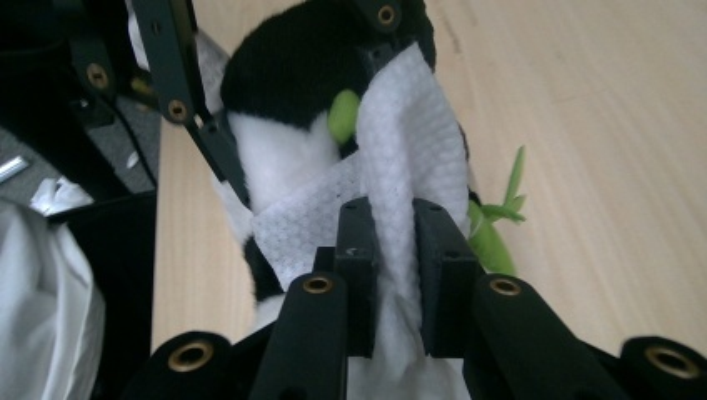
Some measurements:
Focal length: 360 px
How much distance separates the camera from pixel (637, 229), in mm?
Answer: 238 millimetres.
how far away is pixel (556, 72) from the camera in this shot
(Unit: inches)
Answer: 11.7 inches.
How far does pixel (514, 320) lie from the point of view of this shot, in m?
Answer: 0.058 metres.
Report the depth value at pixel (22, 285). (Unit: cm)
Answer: 29.2 centimetres.
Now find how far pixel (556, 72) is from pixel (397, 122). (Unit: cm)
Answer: 27.4 centimetres.
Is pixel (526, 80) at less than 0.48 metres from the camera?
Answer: Yes.
